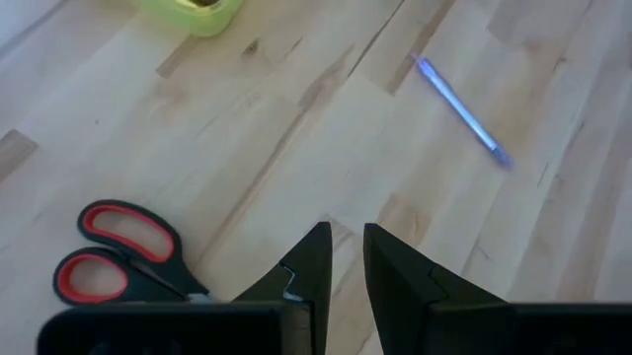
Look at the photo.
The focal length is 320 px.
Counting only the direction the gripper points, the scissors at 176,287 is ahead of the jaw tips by 0.085 m.
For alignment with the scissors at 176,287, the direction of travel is left.
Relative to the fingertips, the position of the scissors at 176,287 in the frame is lower.
